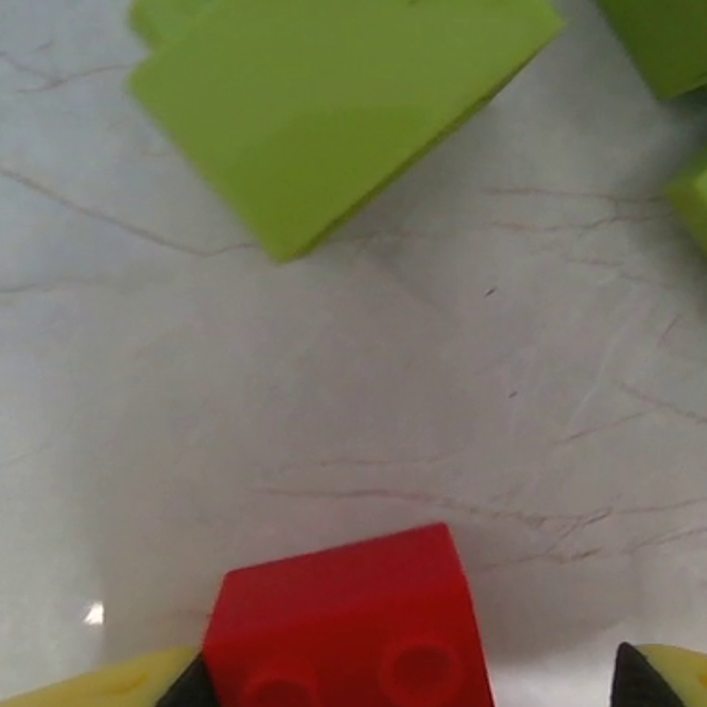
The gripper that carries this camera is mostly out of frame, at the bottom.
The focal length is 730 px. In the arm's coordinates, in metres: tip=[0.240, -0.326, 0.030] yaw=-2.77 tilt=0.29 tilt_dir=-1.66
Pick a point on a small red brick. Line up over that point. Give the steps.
Small red brick: at (367, 694)
Where the gripper would land: (417, 684)
Offset right in the image ≈ -0.007 m
Offset up in the image ≈ 0.004 m
Image right, in the arm's axes = (cos(yaw), sin(yaw)) = (cos(-2.77), sin(-2.77)) = (-0.932, -0.363)
Image up, in the arm's axes = (-sin(yaw), cos(yaw)) = (0.363, -0.932)
Move = offset right · image right + offset up · image up = -0.007 · (-0.932, -0.363) + 0.004 · (0.363, -0.932) = (0.008, -0.001) m
New position = tip + move = (0.240, -0.326) + (0.008, -0.001) = (0.248, -0.327) m
Distance to move = √(0.008² + (-0.001)²) = 0.008 m
Lined up before moving (within 0.02 m)? 0.008 < 0.02, so yes
